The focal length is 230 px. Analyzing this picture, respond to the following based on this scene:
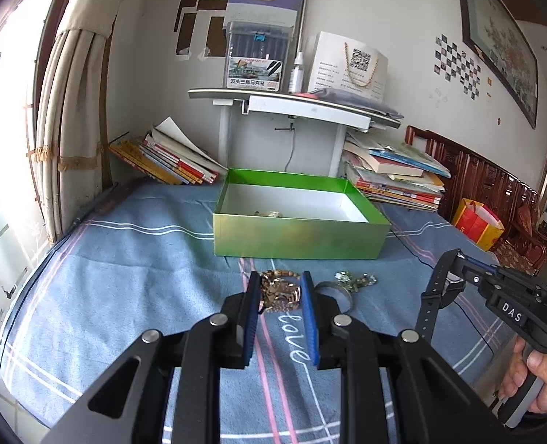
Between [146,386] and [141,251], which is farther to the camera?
[141,251]

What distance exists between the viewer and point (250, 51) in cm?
40.4

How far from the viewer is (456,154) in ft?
2.58

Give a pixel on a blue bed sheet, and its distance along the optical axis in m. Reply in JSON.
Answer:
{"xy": [133, 267], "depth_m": 0.276}

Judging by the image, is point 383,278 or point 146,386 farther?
point 383,278

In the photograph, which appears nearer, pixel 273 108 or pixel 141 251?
pixel 141 251

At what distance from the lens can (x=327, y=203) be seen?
0.50 metres

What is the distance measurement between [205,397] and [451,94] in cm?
120.1

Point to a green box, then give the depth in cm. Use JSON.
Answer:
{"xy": [297, 241], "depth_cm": 32.6}

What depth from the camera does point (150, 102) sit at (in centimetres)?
53.2

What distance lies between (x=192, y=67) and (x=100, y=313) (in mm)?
644

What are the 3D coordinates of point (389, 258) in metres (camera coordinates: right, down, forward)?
(0.212, 0.068, 0.369)

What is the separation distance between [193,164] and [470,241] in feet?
2.59

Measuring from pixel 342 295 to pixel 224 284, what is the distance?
0.16 metres

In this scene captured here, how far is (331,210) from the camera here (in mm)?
499

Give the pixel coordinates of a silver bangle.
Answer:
(334, 292)

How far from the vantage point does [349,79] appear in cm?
49.1

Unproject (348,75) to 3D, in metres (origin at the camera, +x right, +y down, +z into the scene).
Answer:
(0.199, -0.393, 0.481)

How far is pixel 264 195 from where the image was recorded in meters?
0.49

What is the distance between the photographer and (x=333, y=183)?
0.50 metres
